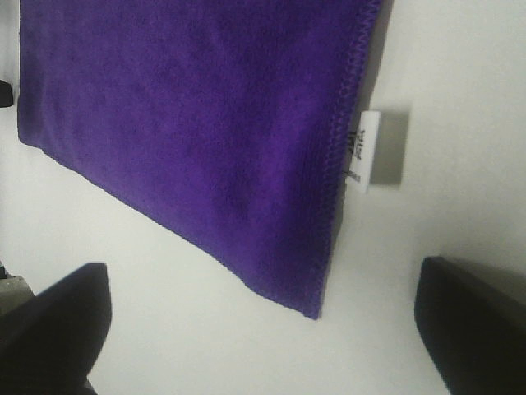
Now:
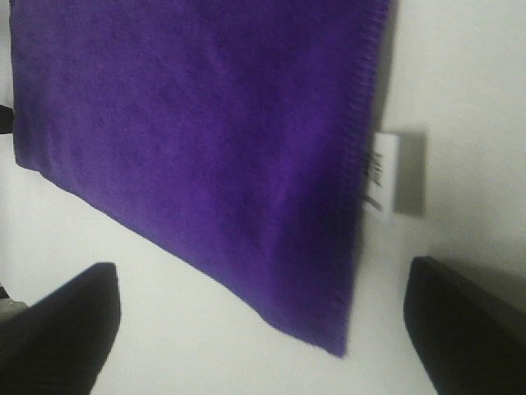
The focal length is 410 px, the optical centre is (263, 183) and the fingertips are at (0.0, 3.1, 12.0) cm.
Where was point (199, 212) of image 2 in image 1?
[193, 188]
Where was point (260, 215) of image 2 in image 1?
[249, 189]
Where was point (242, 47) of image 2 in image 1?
[243, 29]
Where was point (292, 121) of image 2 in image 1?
[285, 100]
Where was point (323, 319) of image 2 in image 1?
[300, 285]
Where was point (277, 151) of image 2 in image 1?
[269, 129]
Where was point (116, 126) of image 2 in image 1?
[117, 104]
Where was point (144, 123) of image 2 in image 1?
[144, 101]
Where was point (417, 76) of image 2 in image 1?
[404, 61]
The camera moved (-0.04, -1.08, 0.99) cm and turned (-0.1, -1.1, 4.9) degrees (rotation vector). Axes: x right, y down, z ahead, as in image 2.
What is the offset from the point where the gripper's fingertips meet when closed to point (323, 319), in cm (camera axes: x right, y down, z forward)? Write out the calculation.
In image 1: (300, 285)
Lens distortion: small
Without the rotation = (300, 285) rotated by (0.1, 1.1, -4.9) degrees = (316, 281)
Shift in y = 281 - 319 = -38 px
Pixels from centre = 281 - 183 = 98 px
Depth = (focal length × move down - pixels from centre × move ahead) / shift = (410 × (-1.08) - 98 × 0.99) / (-38) = (-442.8 - 97.02) / (-38) = -539.82 / (-38) = 14.2 cm
Right of the camera = (x - centre x) × depth / focal length = (323 - 263) × 14.2 / 410 = 2.1 cm
Down from the camera = (y - centre y) × depth / focal length = (319 - 183) × 14.2 / 410 = 4.7 cm
Offset = (right, down, depth) - fingertips = (2.1, 4.7, 14.2) - (0.0, 3.1, 12.0) = (2.1, 1.6, 2.2) cm
Between the fingers? no
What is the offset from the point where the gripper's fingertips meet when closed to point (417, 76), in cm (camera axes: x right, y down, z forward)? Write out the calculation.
In image 1: (404, 61)
Lens distortion: small
Without the rotation = (404, 61) rotated by (0.1, 1.1, -4.9) degrees = (402, 47)
Shift in y = 47 - 76 = -29 px
Pixels from centre = 47 - 183 = -136 px
Depth = (focal length × move down - pixels from centre × move ahead) / shift = (410 × (-1.08) - (-136) × 0.99) / (-29) = (-442.8 - (-134.64)) / (-29) = -308.16 / (-29) = 10.6 cm
Right of the camera = (x - centre x) × depth / focal length = (417 - 263) × 10.6 / 410 = 4.0 cm
Down from the camera = (y - centre y) × depth / focal length = (76 - 183) × 10.6 / 410 = -2.8 cm
Offset = (right, down, depth) - fingertips = (4.0, -2.8, 10.6) - (0.0, 3.1, 12.0) = (4.0, -5.9, -1.4) cm
Between the fingers? no
